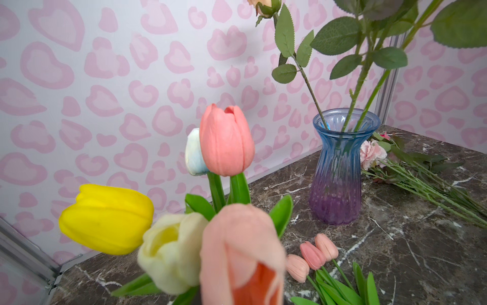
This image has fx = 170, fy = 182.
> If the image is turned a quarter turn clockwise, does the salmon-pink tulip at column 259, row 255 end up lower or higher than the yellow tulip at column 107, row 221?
lower
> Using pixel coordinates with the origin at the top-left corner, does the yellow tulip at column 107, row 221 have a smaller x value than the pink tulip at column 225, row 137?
yes
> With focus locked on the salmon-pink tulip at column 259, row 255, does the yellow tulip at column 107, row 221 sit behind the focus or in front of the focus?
behind the focus
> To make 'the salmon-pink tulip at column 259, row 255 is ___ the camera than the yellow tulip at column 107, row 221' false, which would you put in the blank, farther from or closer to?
farther from
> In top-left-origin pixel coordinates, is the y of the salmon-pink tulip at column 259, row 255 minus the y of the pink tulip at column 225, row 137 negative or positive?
positive
